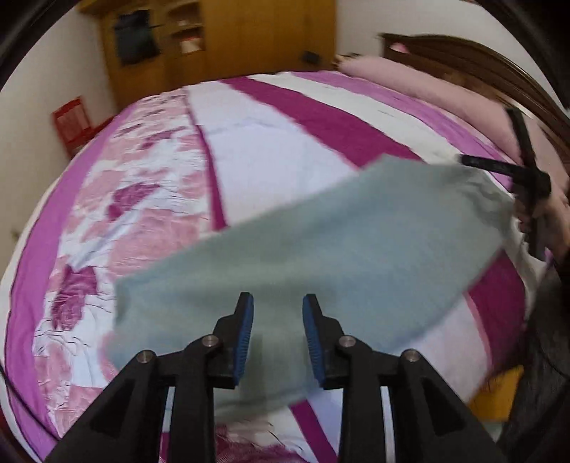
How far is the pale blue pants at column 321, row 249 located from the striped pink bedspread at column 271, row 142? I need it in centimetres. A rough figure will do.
I'd say 25 centimetres.
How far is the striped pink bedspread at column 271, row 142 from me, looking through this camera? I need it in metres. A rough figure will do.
Depth: 0.37 metres.
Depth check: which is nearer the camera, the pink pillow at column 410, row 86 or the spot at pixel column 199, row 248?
The spot at pixel column 199, row 248 is nearer the lens.
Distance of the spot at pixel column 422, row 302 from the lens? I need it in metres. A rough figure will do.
Looks like 0.18 metres.
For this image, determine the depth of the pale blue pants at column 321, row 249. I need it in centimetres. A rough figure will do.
22 centimetres from the camera.
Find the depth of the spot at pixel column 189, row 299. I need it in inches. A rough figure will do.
Roughly 7 inches from the viewpoint.
